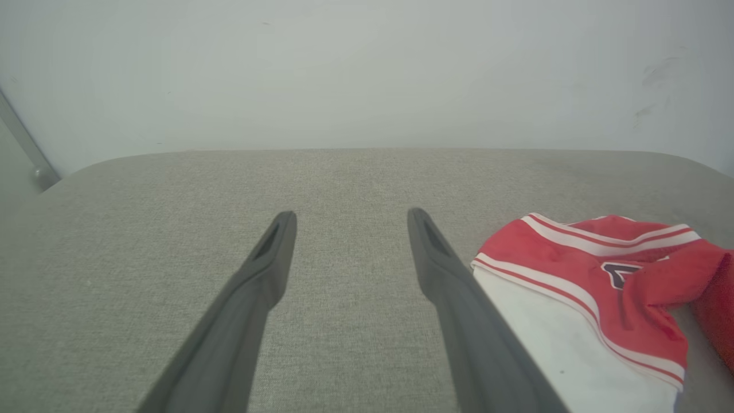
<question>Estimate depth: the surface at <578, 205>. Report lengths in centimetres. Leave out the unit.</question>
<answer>32.7</answer>
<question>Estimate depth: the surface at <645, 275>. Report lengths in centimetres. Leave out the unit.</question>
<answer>20.8</answer>
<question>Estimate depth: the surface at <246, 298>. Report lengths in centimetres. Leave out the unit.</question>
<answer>6.8</answer>
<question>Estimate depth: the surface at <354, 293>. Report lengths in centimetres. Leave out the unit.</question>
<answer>22.7</answer>
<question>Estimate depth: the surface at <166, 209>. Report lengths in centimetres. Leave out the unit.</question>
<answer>30.9</answer>
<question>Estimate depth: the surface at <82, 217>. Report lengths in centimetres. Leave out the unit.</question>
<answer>30.3</answer>
